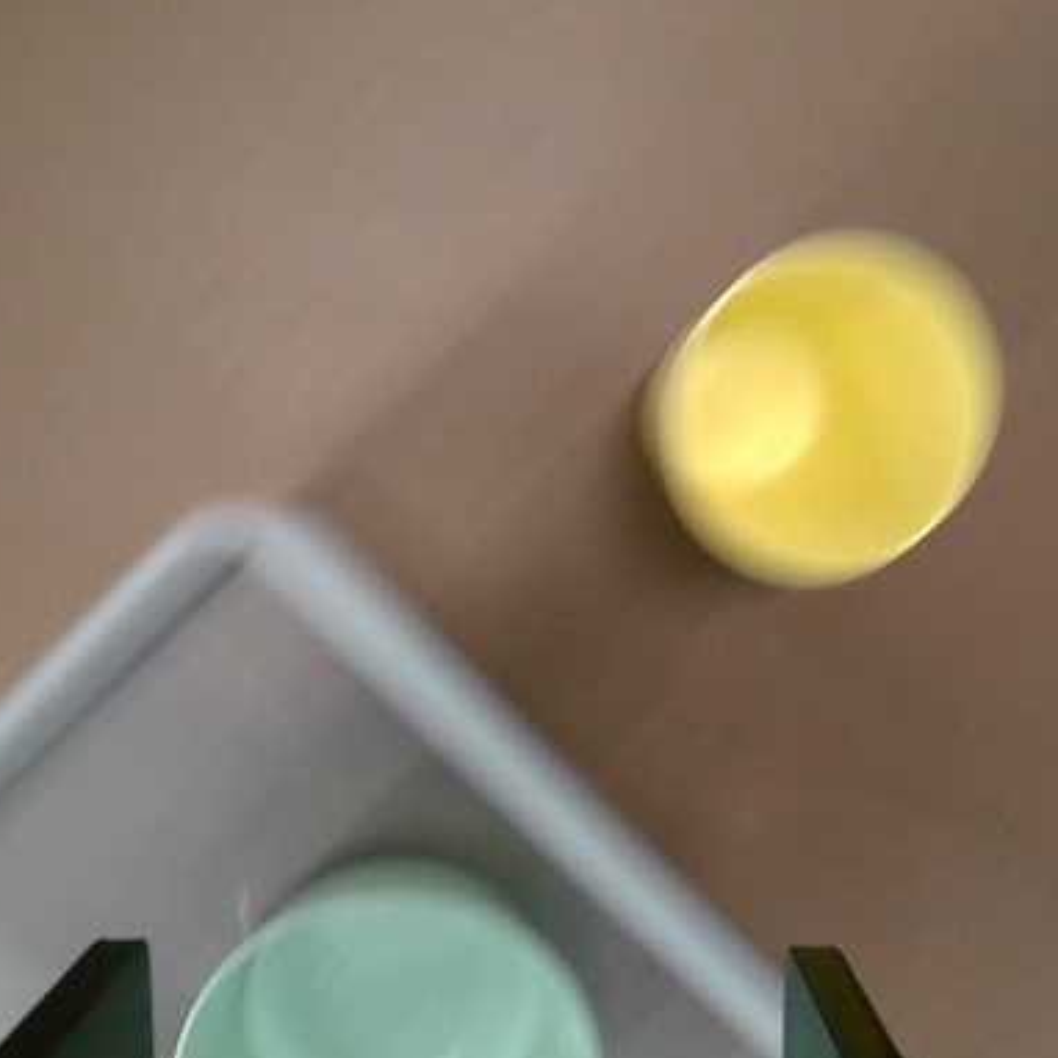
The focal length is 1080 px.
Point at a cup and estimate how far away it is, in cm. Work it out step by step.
Position in the image: (394, 1051)
Edges: (184, 1034), (596, 1034)
Size in pixels = 596 - 184 = 412 px
True size ~ 12.1 cm
Distance = focal length * true size / size in pixels = 1080 * 12.1 / 412 = 31.7 cm
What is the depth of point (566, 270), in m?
0.318
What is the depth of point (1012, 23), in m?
0.316
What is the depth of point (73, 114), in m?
0.299
